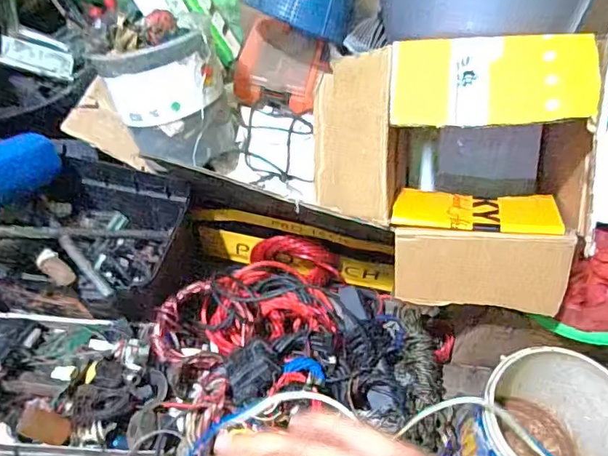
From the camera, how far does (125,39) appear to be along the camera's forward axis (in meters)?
0.66

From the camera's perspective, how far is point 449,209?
606 mm

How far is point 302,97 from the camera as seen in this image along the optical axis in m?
0.86

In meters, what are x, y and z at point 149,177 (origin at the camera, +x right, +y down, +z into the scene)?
(-0.243, -0.075, 0.819)

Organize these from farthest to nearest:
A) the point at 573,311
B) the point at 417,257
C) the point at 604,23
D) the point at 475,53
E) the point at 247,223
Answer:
1. the point at 604,23
2. the point at 247,223
3. the point at 573,311
4. the point at 417,257
5. the point at 475,53

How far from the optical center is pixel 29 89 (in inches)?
33.10

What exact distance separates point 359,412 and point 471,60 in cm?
44.6

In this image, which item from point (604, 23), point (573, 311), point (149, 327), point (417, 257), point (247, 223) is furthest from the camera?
point (604, 23)

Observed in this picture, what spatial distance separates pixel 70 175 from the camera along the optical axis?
850 millimetres

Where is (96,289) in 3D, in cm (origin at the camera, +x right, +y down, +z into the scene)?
(-27.1, 8.3, 66.4)

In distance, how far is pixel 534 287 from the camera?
0.55 meters

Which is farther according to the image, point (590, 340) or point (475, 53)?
point (590, 340)

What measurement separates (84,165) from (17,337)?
286mm

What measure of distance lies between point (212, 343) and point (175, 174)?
27.1 cm

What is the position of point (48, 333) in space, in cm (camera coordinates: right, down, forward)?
(-40.2, 16.9, 79.3)

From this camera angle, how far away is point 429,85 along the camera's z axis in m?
0.52

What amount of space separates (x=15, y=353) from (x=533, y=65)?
2.469 feet

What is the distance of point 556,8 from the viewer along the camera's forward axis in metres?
0.61

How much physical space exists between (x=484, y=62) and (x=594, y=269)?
0.36 metres

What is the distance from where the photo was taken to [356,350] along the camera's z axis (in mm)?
743

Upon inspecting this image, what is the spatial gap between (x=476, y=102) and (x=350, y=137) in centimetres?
17.7

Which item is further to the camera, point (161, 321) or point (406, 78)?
point (161, 321)

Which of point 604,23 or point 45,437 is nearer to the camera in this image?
point 45,437
